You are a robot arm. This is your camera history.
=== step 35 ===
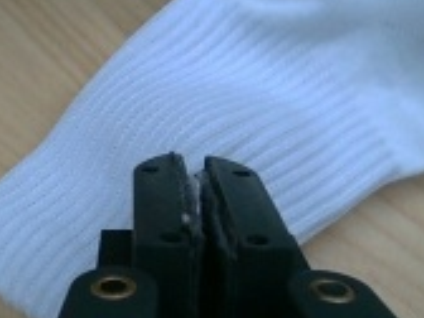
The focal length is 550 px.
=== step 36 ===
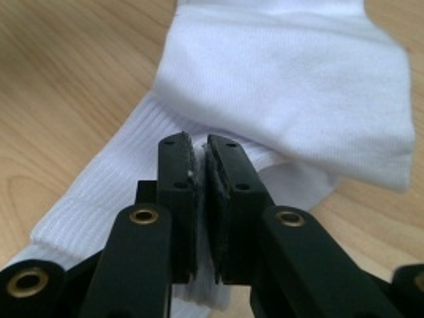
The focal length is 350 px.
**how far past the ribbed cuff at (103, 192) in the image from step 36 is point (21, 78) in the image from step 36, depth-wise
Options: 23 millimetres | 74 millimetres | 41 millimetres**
41 millimetres

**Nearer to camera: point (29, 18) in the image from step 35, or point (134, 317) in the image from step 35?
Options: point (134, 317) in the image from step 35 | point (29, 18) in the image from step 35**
point (134, 317) in the image from step 35

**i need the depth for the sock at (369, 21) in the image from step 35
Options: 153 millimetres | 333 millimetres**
153 millimetres

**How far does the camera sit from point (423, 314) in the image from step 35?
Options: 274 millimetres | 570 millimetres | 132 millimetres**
132 millimetres

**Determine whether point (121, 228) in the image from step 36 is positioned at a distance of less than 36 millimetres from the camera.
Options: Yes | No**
No

